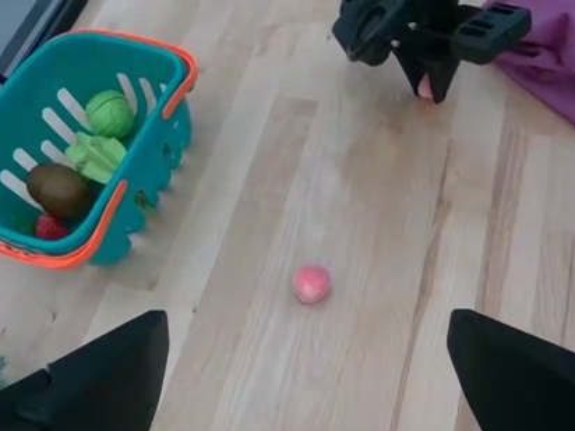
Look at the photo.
(1) If the small red ball located at [313, 276] is nudged a bit to the right in the camera view, does the horizontal gap between it and the green ball located at [108, 109] shrink?
A) no
B) yes
Solution: A)
(2) If the image were wrongly displayed as its mirror image, which way would one look from the green ball located at [108, 109] to find the small red ball located at [313, 276], left or right?
A) right
B) left
Solution: B)
